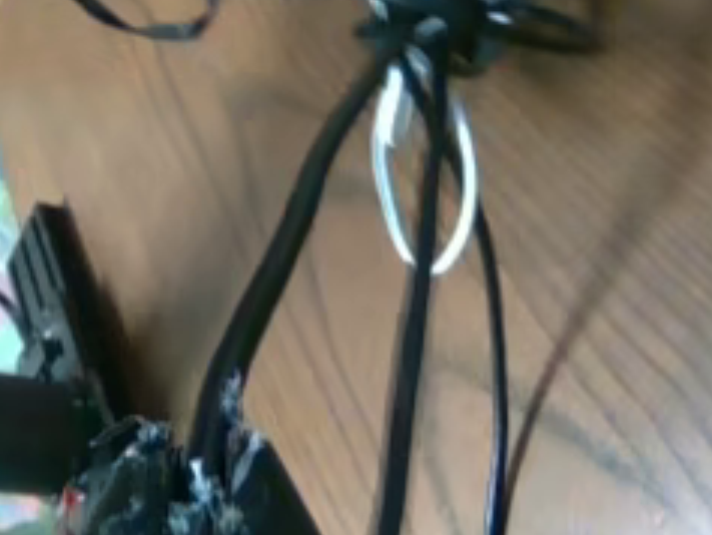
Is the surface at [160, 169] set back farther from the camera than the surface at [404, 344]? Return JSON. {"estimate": true}
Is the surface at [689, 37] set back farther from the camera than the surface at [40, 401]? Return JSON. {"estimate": false}
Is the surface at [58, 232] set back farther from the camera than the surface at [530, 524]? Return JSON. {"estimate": true}
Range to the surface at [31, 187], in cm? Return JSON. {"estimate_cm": 73.0}
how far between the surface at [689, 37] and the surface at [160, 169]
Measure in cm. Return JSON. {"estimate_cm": 33.2}
